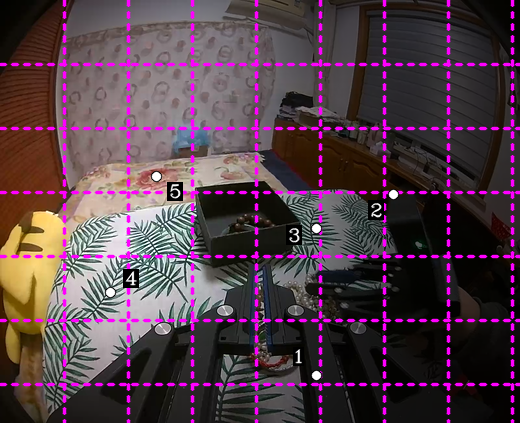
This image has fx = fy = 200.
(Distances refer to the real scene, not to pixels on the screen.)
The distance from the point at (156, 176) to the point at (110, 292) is one hundred six centimetres.
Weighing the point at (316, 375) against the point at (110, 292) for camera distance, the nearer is the point at (316, 375).
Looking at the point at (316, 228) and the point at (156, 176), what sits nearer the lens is the point at (316, 228).
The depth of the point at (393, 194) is one hundred fourteen centimetres.
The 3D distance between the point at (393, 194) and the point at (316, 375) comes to one hundred forty-three centimetres.
